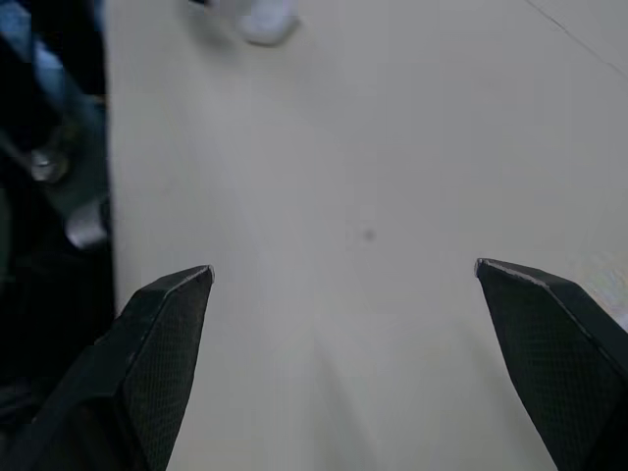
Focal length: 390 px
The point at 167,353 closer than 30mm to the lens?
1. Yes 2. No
2
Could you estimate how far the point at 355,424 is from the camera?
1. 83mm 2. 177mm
2
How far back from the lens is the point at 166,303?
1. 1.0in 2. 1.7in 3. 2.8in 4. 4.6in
3
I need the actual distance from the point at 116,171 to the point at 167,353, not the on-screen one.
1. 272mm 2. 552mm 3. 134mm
1
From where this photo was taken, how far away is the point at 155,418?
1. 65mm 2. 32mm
1
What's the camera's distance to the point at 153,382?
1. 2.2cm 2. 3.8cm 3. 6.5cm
3
